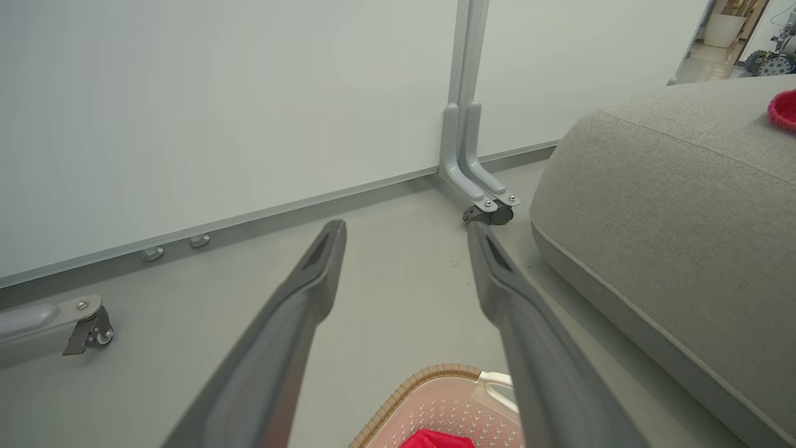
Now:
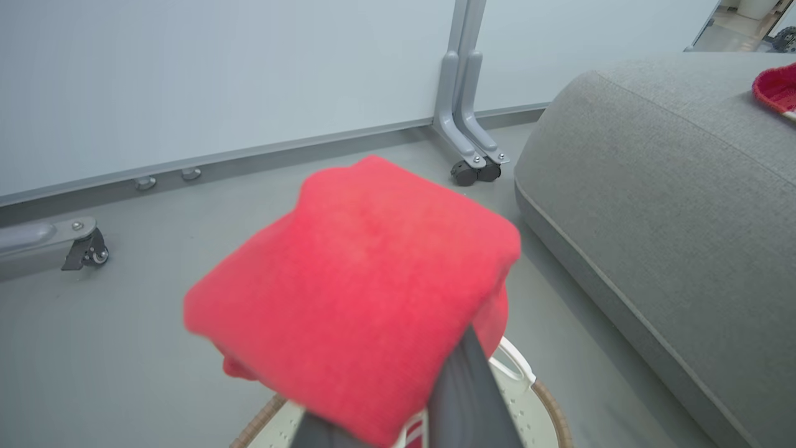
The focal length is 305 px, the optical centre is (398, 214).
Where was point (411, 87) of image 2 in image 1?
[415, 139]
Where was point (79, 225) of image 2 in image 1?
[84, 304]
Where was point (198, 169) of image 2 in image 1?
[206, 236]
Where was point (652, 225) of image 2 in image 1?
[692, 258]
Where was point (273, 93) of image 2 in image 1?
[283, 156]
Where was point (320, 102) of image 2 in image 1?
[328, 160]
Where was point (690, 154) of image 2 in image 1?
[719, 182]
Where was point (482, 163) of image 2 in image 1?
[494, 206]
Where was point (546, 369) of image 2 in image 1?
hidden
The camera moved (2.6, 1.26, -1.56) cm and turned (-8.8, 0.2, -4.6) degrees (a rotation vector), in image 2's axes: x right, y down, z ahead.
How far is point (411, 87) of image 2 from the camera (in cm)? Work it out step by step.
Match in image 1: (415, 139)
Lens distortion: small
Without the rotation = (415, 139) rotated by (8.8, -0.2, 4.6) degrees = (423, 89)
Disparity in x = 423 - 411 = 12 px
Pixels from centre = 423 - 398 = 25 px
Depth = (focal length · move right - pixels from centre · move ahead) / disparity = (305 · 2.6 - 25 · (-1.56)) / 12 = (793 - (-39)) / 12 = 832 / 12 = 69.3 cm
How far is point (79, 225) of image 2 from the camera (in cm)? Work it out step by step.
Match in image 1: (84, 304)
Lens distortion: too large to triangulate
Depth ≈ 45.5 cm
